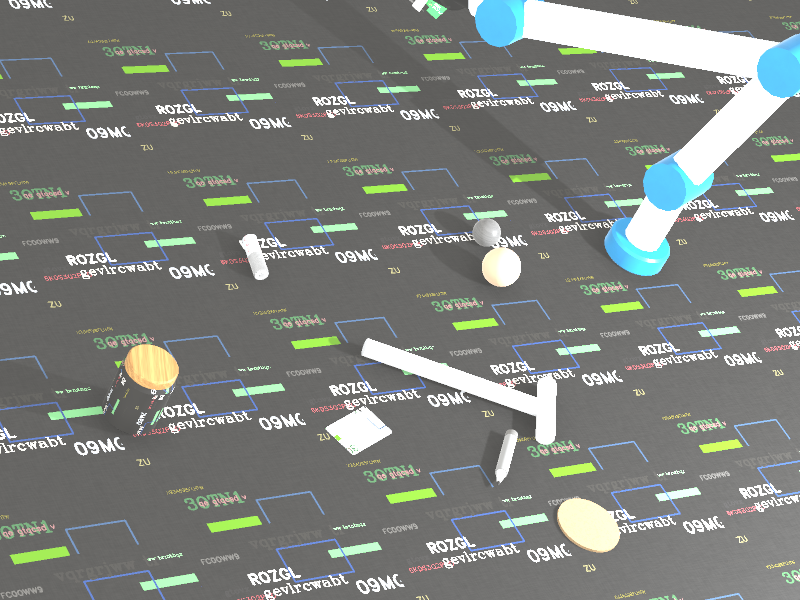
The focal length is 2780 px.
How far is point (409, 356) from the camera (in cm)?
379.3
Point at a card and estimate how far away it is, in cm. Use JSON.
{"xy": [358, 430], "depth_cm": 368.2}
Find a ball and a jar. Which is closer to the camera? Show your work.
Ball: at (501, 267), depth ≈ 398.4 cm
Jar: at (140, 389), depth ≈ 345.4 cm
Depths: 345.4 < 398.4
Closer: jar
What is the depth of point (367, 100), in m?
4.228
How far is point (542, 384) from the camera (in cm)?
386.8
